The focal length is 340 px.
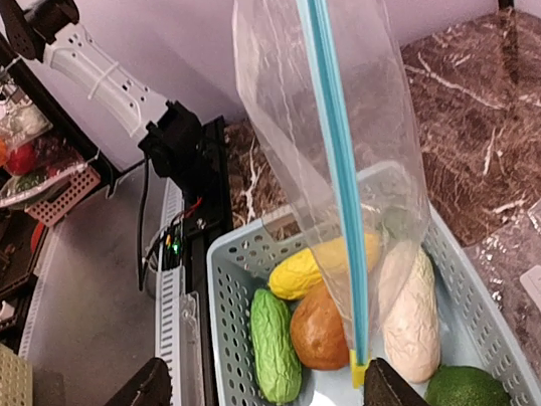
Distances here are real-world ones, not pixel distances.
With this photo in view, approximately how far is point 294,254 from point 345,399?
15.8 centimetres

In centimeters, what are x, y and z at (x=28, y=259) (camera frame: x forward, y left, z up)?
(247.1, 210.8, -49.6)

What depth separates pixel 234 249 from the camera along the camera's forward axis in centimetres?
34.5

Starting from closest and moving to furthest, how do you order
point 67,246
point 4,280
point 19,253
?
point 67,246 < point 4,280 < point 19,253

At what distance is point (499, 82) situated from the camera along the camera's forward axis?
42.7 cm

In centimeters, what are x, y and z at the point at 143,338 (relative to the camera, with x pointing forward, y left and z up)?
(40.8, 16.7, -17.8)

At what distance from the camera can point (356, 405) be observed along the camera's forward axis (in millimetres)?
256

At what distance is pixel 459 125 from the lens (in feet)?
1.351

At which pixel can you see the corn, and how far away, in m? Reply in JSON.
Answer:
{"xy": [301, 274], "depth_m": 0.324}

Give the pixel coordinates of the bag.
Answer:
(356,91)

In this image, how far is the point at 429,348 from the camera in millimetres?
226

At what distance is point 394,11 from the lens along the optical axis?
0.584m

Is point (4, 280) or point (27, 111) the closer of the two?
point (27, 111)

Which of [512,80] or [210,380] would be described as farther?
[512,80]

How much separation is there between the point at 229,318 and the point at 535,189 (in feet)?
1.155

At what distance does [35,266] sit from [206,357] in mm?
578

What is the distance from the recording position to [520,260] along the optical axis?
269 mm

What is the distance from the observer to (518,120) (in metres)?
0.370

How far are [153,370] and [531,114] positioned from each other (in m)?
0.505
